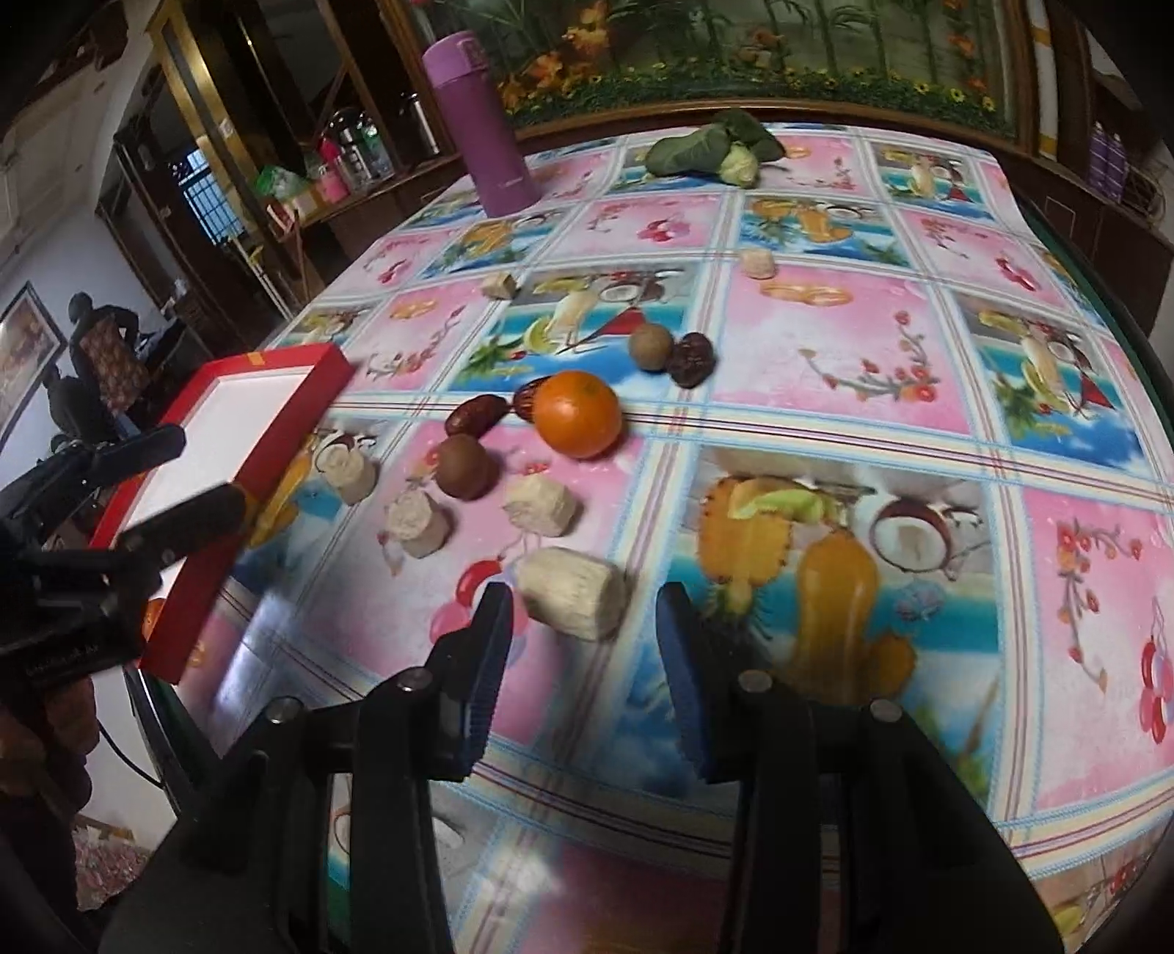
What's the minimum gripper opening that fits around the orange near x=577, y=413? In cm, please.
Approx. 4 centimeters
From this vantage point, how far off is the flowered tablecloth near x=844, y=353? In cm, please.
Approx. 18 centimeters
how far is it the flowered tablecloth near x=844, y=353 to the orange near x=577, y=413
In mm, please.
Approx. 135 millimeters
